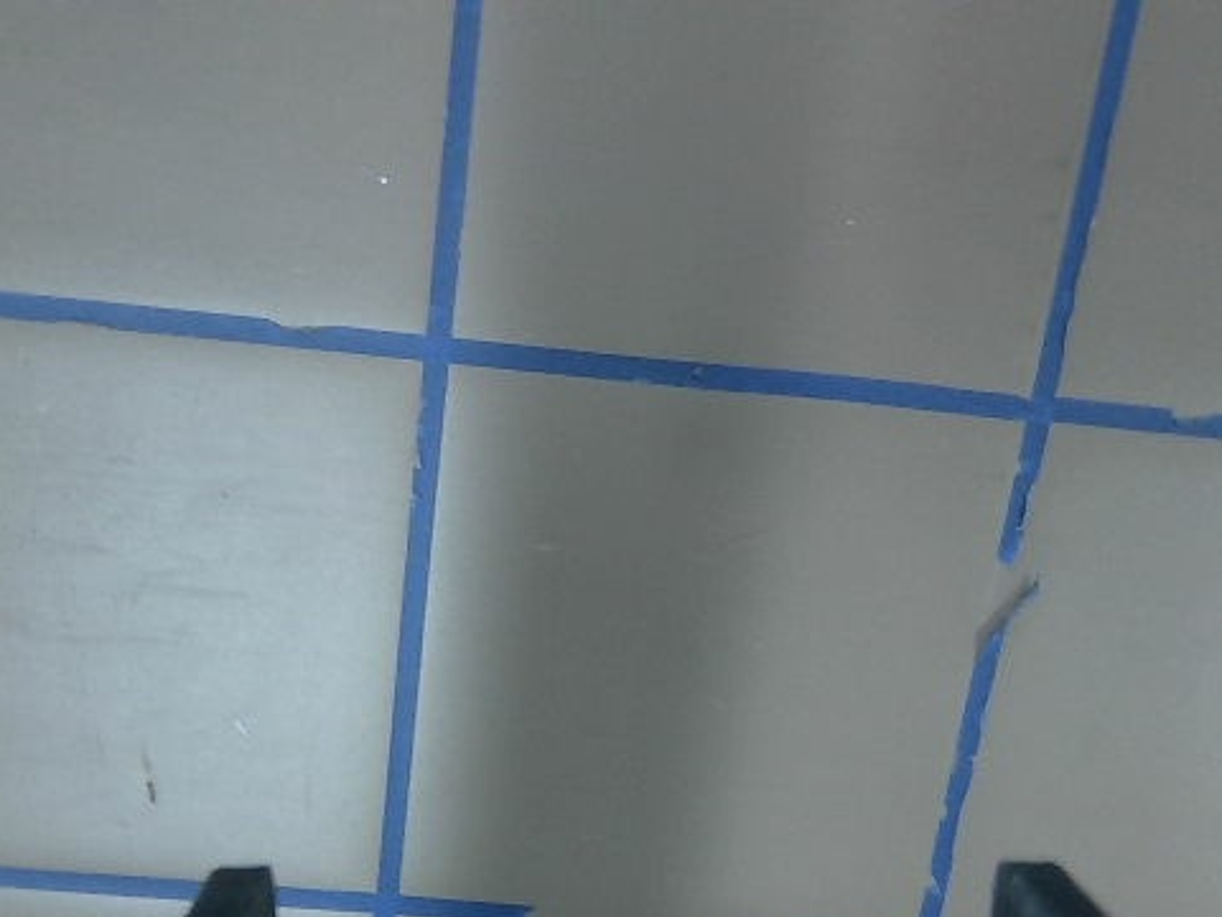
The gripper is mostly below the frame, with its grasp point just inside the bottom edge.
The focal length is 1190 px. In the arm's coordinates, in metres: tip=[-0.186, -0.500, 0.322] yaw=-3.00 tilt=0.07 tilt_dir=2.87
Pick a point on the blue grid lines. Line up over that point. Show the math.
Blue grid lines: pixel (416, 638)
Spot straight below the gripper: (537, 516)
Gap right in the image ≈ -0.049 m
Gap up in the image ≈ -0.049 m
Image right, in the arm's axes = (cos(yaw), sin(yaw)) = (cos(-3.00), sin(-3.00)) = (-0.990, -0.141)
Image up, in the arm's axes = (-sin(yaw), cos(yaw)) = (0.141, -0.990)
Move = gap right * image right + gap up * image up = -0.049 * (-0.990, -0.141) + (-0.049) * (0.141, -0.990) = (0.042, 0.055) m
Goal = tip + move = (-0.186, -0.500) + (0.042, 0.055) = (-0.144, -0.445) m
Length of the move = sqrt(0.042^2 + 0.055^2) = 0.069 m
Lined up already (within 0.02 m)? 0.069 >= 0.02, so no
